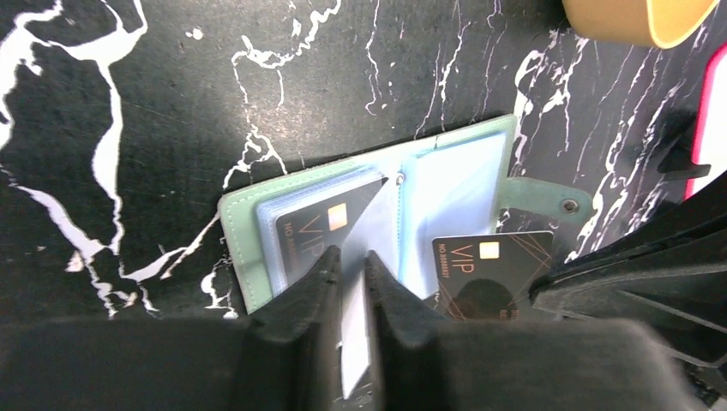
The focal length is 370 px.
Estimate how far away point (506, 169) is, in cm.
21.6
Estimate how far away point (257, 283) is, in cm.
15.7
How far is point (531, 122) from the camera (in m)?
0.215
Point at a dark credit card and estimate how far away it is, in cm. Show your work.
Position in the image: (490, 265)
Edge pixels: (437, 277), (542, 275)
Apparent size = √((542 - 437)² + (277 - 275)²) = 105 px
Physical size ≈ 5.1 cm
Distance from the camera = focal length × physical size / apparent size = 370 × 5.1 / 105 = 18.0 cm
